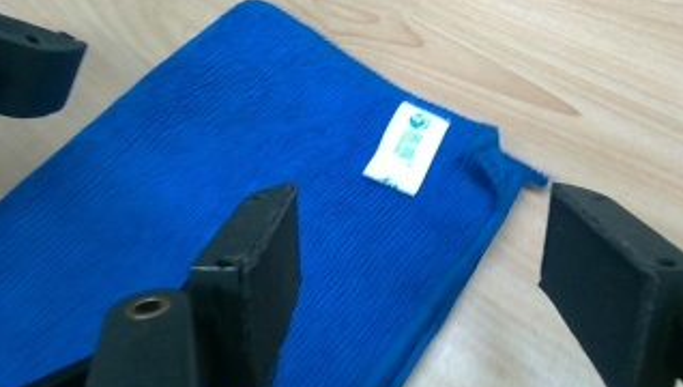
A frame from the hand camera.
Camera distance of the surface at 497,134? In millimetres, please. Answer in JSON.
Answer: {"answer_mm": 165}
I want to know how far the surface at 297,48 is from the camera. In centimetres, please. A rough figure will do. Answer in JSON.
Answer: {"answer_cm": 20}
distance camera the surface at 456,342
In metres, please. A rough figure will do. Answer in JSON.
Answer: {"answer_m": 0.14}
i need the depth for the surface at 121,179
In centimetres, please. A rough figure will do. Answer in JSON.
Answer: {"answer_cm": 18}
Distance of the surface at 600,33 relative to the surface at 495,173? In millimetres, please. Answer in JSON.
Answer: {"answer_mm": 92}
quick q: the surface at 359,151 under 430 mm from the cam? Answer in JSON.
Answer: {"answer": true}
